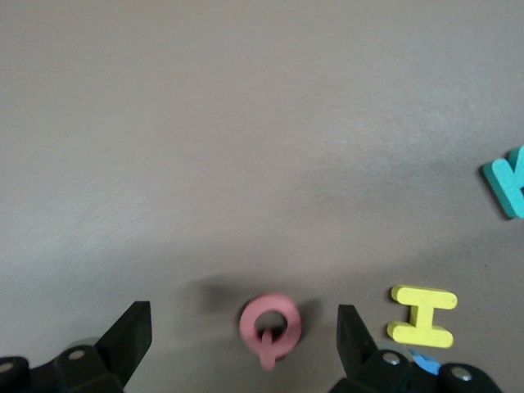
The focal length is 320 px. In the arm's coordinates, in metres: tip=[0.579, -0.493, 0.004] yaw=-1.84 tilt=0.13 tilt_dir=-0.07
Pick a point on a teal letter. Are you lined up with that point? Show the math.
Teal letter: pixel (504, 175)
Spot straight below the gripper: (245, 317)
Offset right in the image ~ 0.138 m
Offset up in the image ~ 0.072 m
Image right, in the arm's axes = (cos(yaw), sin(yaw)) = (cos(-1.84), sin(-1.84)) = (-0.266, -0.964)
Image up, in the arm's axes = (-sin(yaw), cos(yaw)) = (0.964, -0.266)
Move = offset right * image right + offset up * image up = 0.138 * (-0.266, -0.964) + 0.072 * (0.964, -0.266) = (0.033, -0.152) m
New position = tip + move = (0.579, -0.493) + (0.033, -0.152) = (0.612, -0.645) m
Distance to move = sqrt(0.033**2 + (-0.152)**2) = 0.156 m
Lined up (within 0.02 m)? 0.156 >= 0.02, so no
